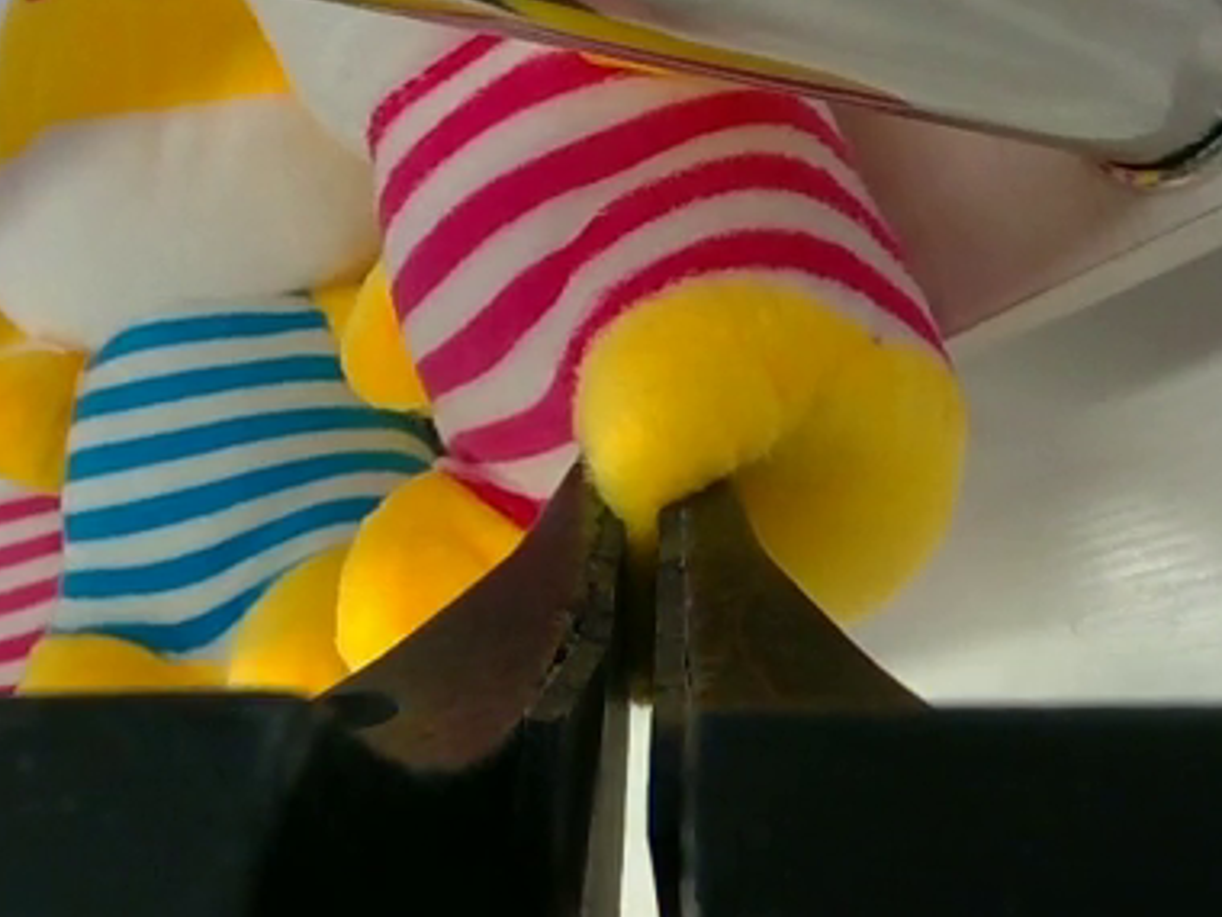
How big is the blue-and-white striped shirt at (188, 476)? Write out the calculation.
Real span ≈ 7.6 cm
Edges: (58, 597), (335, 342)
Apparent span = sqrt((335 - 58)^2 + (597 - 342)^2) = 377 px
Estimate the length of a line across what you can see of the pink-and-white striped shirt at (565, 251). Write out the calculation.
Real span ≈ 6.4 cm
Edges: (399, 321), (841, 135)
Apparent span = sqrt((841 - 399)^2 + (321 - 135)^2) = 480 px
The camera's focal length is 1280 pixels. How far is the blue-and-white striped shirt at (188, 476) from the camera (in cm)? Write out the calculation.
Distance = focal length * real span / apparent span = 1280 * 7.6 / 377 = 25.8 cm
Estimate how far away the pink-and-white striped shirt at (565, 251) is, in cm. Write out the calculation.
Distance = focal length * real span / apparent span = 1280 * 6.4 / 480 = 17.1 cm
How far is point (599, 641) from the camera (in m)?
0.09
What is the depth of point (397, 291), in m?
0.18
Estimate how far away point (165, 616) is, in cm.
24.2
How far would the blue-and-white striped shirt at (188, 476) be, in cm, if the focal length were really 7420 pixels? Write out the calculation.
Distance = focal length * real span / apparent span = 7420 * 7.6 / 377 = 149.6 cm
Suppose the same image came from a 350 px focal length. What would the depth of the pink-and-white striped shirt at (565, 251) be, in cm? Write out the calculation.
Distance = focal length * real span / apparent span = 350 * 6.4 / 480 = 4.7 cm
